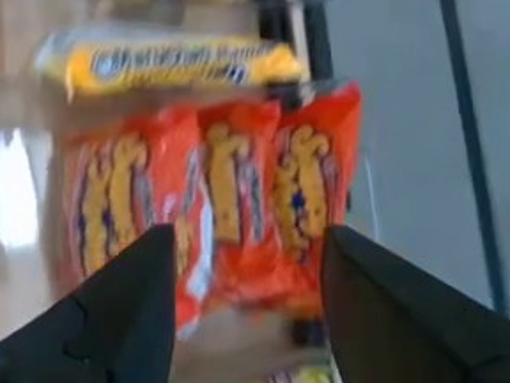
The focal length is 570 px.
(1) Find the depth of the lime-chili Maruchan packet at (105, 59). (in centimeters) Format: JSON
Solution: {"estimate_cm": 29.0}
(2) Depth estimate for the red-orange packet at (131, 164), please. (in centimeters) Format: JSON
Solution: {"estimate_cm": 30.5}
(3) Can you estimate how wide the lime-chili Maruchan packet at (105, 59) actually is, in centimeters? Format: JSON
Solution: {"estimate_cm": 3.1}
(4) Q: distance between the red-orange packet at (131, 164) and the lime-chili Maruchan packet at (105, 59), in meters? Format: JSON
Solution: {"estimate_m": 0.057}
